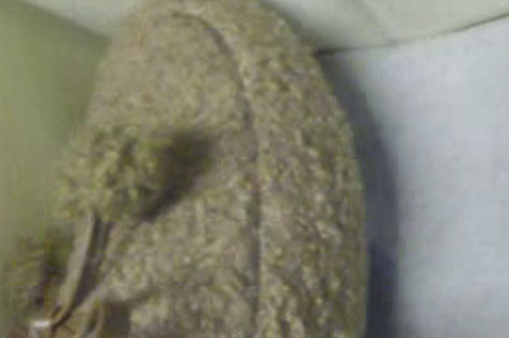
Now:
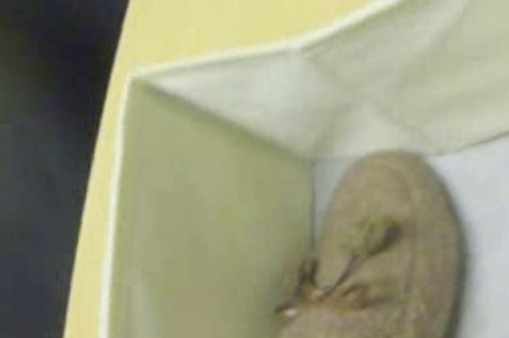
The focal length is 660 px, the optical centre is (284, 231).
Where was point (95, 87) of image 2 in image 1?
out of view
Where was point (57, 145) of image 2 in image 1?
out of view
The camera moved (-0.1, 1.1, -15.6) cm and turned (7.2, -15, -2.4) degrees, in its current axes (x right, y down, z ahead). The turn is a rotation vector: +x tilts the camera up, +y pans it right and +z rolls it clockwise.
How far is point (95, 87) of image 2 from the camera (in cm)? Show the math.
Match in image 1: out of view, so can't triangulate
Depth: about 74.3 cm
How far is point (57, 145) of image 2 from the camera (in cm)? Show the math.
Match in image 1: out of view, so can't triangulate
Depth: about 70.2 cm
